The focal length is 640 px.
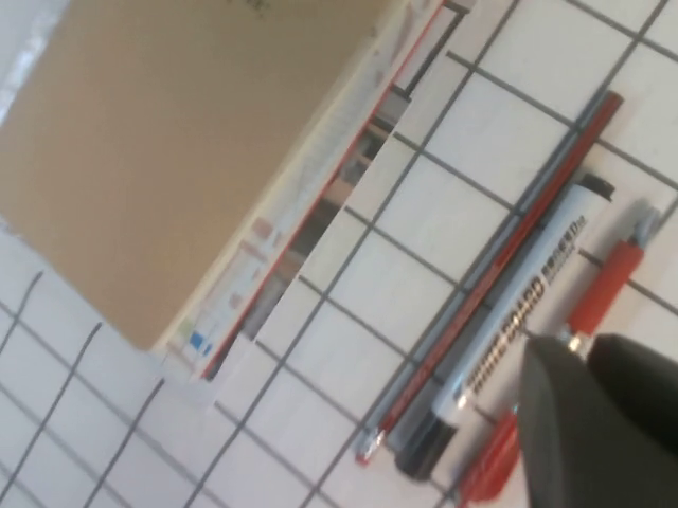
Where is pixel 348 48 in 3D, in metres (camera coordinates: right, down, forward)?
(0.007, -0.090, 0.269)

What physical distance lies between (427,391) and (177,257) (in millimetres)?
131

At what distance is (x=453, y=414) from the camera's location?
0.27 metres

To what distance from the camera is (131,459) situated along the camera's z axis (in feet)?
1.14

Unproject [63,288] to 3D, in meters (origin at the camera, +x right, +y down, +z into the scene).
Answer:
(-0.151, 0.015, 0.364)

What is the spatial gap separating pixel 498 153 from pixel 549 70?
39 mm

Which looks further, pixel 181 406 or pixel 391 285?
pixel 181 406

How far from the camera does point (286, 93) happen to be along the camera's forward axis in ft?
0.92

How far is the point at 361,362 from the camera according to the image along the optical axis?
0.983ft

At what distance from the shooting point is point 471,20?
0.28 metres

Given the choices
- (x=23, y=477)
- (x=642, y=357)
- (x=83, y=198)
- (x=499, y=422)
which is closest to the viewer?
(x=642, y=357)

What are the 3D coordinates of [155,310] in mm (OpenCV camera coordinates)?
(-84, 24, 306)

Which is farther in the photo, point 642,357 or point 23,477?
point 23,477

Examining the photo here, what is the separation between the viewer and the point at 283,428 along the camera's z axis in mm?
314

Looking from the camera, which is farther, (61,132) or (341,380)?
(61,132)

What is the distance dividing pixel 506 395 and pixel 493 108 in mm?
124

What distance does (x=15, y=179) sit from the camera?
0.34 metres

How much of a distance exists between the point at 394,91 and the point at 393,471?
0.17 meters

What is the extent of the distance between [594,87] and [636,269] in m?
0.07

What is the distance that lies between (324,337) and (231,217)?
2.84 inches

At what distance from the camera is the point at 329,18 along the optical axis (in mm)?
271

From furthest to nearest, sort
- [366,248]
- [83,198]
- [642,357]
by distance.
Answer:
[83,198] > [366,248] > [642,357]

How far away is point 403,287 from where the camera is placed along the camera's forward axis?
292 millimetres
